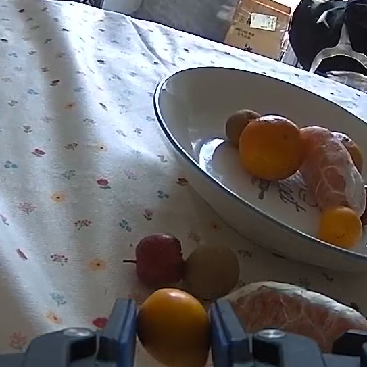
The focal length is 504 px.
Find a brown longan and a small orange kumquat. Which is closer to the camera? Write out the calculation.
Brown longan: at (212, 272), depth ≈ 22.2 cm
Small orange kumquat: at (175, 327), depth ≈ 13.5 cm
Compare the depths: 13.5 < 22.2
Closer: small orange kumquat
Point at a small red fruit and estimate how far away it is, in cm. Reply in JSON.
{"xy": [159, 257], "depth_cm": 22.0}
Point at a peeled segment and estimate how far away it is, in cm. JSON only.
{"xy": [290, 313], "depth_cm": 17.3}
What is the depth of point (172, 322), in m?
0.135
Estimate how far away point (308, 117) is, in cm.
39.0
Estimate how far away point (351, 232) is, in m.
0.280
